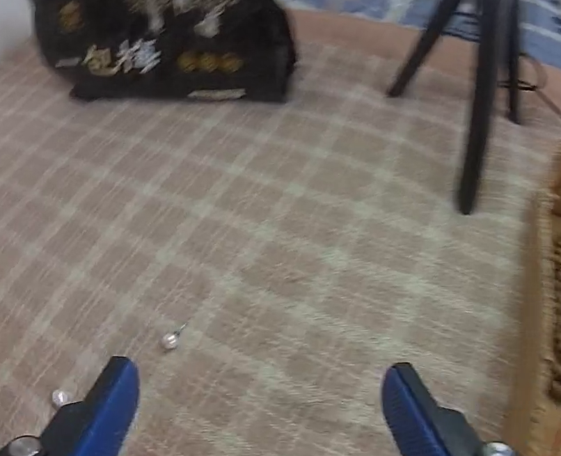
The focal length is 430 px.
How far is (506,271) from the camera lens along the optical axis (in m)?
0.24

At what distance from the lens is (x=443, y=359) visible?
20.4 centimetres

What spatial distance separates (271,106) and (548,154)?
0.24m

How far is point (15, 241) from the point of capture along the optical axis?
0.27 meters

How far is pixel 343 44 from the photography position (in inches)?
16.33

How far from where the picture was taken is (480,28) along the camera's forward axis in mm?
226

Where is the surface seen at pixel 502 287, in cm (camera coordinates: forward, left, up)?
(22.9, -13.2, -3.4)

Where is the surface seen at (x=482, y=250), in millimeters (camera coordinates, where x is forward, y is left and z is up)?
(248, -127, -13)

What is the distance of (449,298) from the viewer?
228 millimetres

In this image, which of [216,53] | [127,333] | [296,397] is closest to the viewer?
[296,397]

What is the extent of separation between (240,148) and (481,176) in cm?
17.6

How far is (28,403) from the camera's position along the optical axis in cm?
19.8

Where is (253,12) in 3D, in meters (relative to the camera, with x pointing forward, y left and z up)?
(0.293, 0.018, 0.162)

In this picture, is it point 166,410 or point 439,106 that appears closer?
point 166,410

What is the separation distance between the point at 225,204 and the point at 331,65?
19.7 centimetres

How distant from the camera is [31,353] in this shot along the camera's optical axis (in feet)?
0.72

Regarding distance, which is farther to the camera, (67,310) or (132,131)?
(132,131)

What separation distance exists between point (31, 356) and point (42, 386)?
0.074 ft

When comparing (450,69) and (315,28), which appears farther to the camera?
(315,28)

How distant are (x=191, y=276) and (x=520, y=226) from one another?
21.7 cm

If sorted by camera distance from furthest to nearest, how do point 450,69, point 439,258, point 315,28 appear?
point 315,28 → point 450,69 → point 439,258

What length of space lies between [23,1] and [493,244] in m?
0.66

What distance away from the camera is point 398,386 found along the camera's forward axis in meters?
0.10
